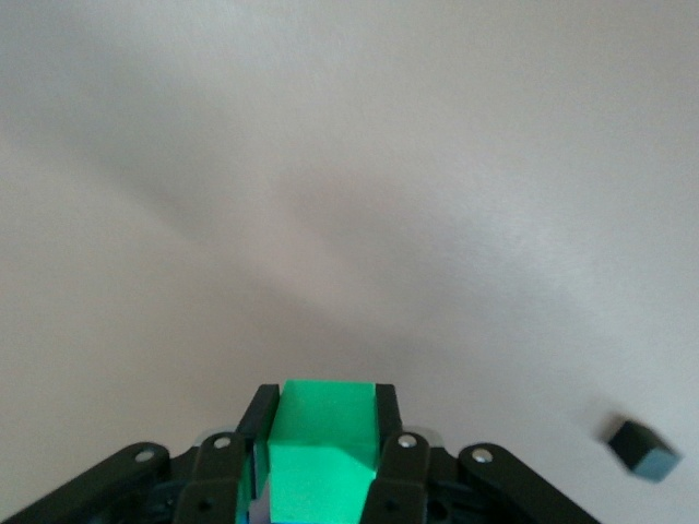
Operator: Need depth of pixel [630, 345] from the camera. No need to be exact.
Robot: 14 inches
Operator: What depth would a depth sensor at the camera report for pixel [675, 480]? No need to be exact.
Robot: 16 inches
Operator: Could you estimate how far pixel [622, 146] is from the camera? No need to be exact.
Robot: 12 inches
